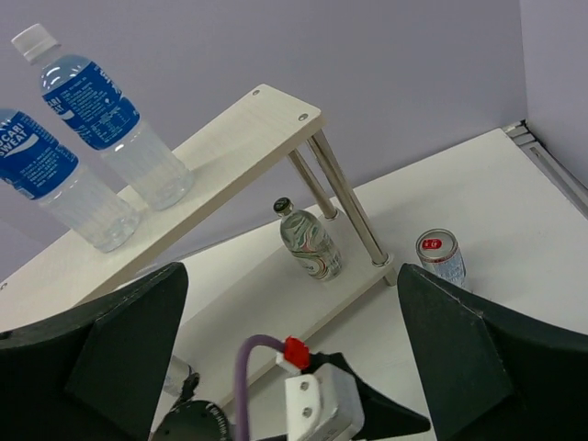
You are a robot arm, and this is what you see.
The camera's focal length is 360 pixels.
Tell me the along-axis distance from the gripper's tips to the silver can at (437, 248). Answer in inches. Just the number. 7.5
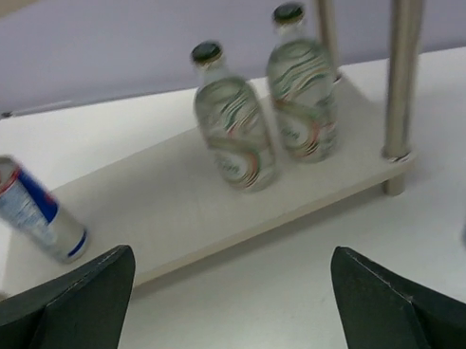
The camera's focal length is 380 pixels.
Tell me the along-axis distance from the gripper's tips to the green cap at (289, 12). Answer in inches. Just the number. 9.2
